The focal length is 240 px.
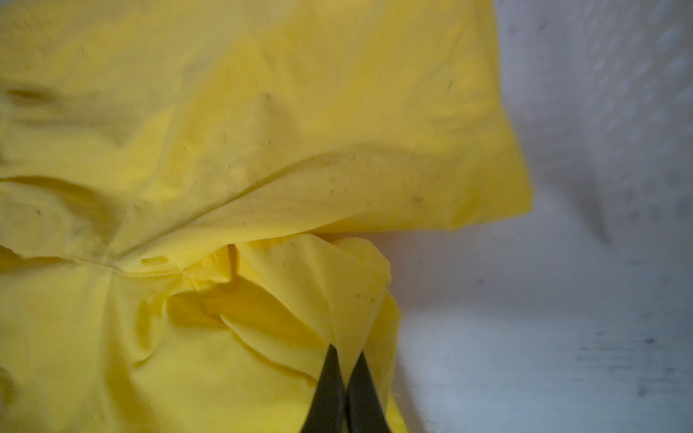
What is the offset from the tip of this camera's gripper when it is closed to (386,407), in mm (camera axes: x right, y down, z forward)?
(24, 52, 43)

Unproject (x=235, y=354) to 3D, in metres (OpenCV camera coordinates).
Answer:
(-0.066, 0.079, 0.146)

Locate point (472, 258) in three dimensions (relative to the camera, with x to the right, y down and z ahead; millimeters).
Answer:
(79, 27, 151)

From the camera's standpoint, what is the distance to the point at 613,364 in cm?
12.9

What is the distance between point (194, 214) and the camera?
0.173 meters

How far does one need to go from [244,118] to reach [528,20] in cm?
21.0

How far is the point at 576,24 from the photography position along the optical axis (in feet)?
0.528

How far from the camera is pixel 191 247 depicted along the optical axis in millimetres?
156

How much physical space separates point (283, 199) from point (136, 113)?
0.159 m

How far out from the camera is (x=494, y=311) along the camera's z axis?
0.144m

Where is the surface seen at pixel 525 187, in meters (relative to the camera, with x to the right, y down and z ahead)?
(0.111, -0.015, 0.150)

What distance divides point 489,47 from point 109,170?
0.985ft

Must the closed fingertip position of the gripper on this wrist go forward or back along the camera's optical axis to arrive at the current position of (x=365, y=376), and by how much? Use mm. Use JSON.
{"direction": "back", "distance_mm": 21}

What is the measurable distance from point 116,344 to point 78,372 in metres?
0.050

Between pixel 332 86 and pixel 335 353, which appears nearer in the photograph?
pixel 335 353

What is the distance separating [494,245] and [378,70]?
134 mm

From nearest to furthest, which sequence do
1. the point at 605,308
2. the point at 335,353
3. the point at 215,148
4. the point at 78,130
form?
the point at 335,353
the point at 605,308
the point at 215,148
the point at 78,130

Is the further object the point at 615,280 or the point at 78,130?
the point at 78,130

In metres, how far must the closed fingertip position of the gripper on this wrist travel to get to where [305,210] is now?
0.084

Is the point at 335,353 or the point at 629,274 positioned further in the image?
the point at 629,274

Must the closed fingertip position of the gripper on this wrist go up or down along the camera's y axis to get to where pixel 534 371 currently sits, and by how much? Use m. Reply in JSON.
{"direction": "down", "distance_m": 0.033}

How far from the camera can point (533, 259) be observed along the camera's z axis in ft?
0.475

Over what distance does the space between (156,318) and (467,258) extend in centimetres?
20.8

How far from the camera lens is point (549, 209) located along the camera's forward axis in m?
0.147

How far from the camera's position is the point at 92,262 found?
0.583 ft

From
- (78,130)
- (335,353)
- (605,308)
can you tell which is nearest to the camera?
(335,353)

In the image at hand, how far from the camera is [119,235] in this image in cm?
18.2
